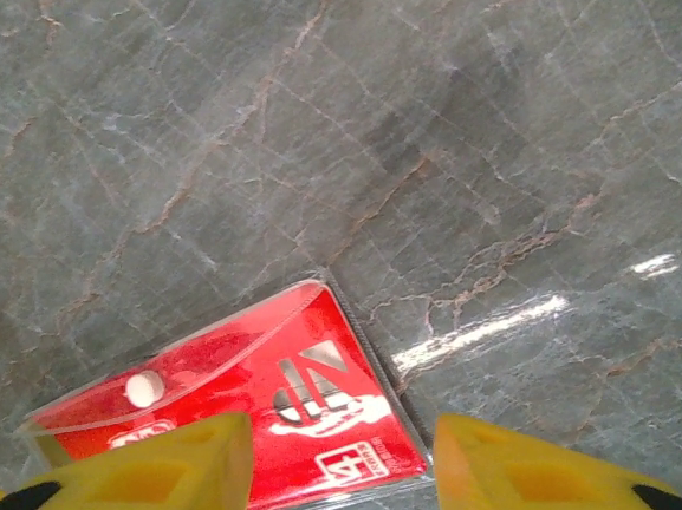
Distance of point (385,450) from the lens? 15.7 centimetres
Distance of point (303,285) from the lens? 15.0 centimetres
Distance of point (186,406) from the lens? 17.1 centimetres
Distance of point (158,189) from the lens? 15.4 centimetres
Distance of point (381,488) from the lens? 17.0 centimetres
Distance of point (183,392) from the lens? 17.0 centimetres
